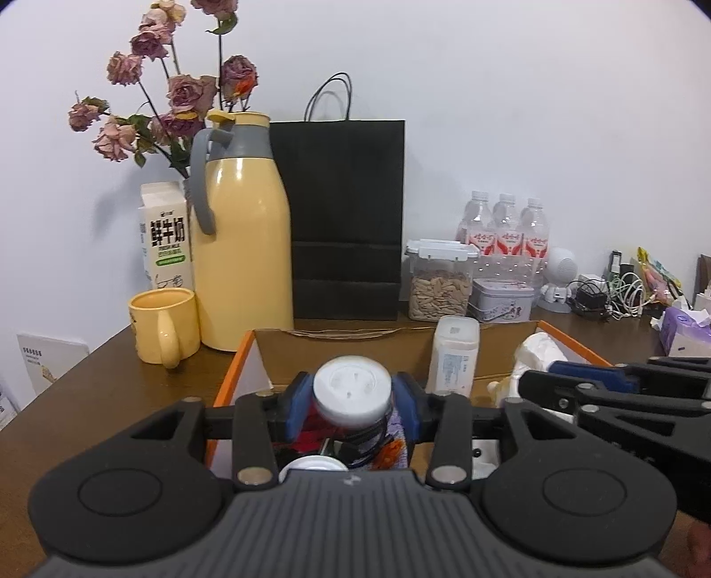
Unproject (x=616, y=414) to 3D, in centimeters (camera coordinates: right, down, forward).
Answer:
(9.4, 4.2, 8.5)

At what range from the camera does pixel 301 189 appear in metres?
0.507

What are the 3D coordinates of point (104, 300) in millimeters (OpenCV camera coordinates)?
(-621, 9, 661)

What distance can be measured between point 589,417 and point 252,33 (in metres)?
0.766

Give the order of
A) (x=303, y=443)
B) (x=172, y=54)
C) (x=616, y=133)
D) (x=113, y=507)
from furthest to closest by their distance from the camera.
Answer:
(x=616, y=133)
(x=172, y=54)
(x=303, y=443)
(x=113, y=507)

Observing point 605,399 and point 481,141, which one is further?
point 481,141

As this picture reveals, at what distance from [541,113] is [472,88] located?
6.63 inches

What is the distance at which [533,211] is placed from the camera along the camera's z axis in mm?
588

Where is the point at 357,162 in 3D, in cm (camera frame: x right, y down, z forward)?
(0.8, -21.0, 48.9)

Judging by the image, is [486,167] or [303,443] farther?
[486,167]

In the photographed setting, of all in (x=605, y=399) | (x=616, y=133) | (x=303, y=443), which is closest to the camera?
(x=605, y=399)

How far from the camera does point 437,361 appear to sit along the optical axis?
0.282 metres

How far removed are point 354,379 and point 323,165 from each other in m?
0.427

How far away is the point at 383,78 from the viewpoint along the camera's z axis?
21.12 inches

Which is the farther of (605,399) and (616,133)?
(616,133)

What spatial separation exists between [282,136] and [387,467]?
0.491 m

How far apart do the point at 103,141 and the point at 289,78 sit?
365 mm

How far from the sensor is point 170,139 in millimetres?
452

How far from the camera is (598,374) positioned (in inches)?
5.25

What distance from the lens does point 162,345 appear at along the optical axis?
321mm

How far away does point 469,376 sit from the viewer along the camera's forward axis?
27.9cm

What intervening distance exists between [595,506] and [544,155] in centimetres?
73.0

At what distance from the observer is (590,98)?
52.4 centimetres
